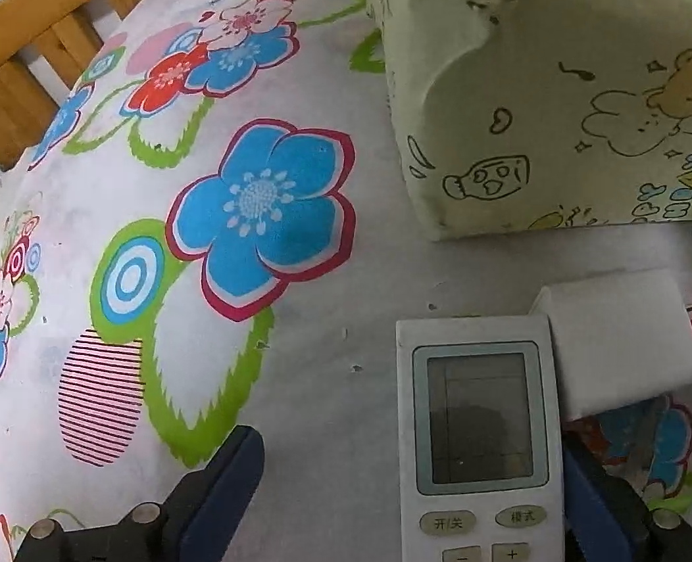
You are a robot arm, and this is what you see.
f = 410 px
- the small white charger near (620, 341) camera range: 9 cm.
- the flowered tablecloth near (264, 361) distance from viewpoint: 13 cm.
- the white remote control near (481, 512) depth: 8 cm.
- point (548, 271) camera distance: 13 cm.
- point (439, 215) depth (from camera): 12 cm.
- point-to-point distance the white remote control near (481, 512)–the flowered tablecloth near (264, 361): 8 cm.
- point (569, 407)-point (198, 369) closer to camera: Point (569, 407).
